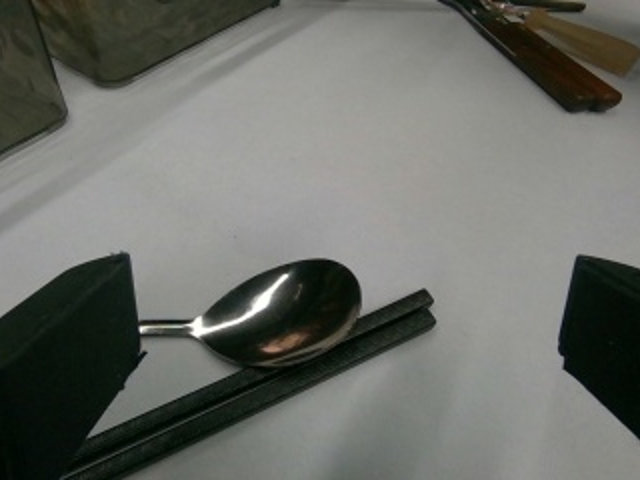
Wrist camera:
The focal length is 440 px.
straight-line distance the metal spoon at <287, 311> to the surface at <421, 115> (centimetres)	15.2
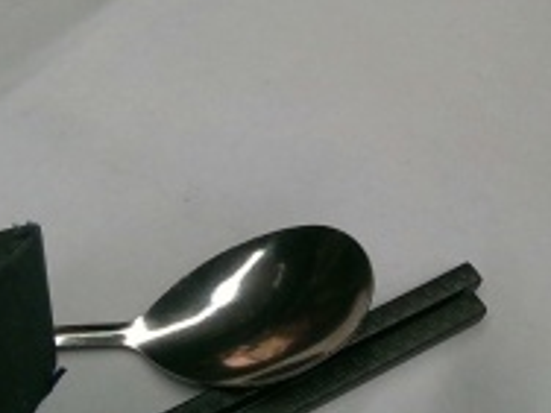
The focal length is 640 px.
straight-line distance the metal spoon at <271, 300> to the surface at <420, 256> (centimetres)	4.7
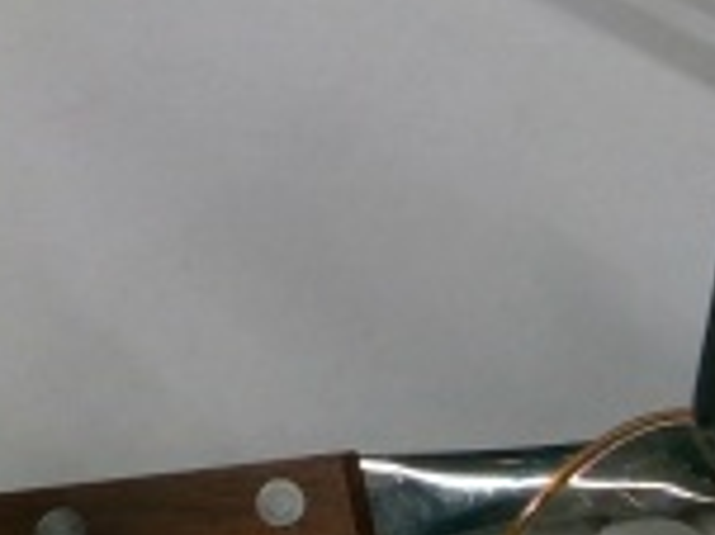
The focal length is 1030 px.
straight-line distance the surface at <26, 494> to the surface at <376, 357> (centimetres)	5.1
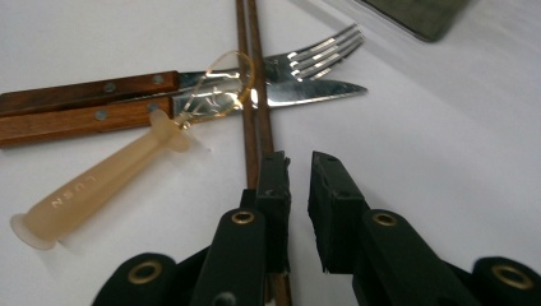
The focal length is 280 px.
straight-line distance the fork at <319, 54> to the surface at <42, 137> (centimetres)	15.6
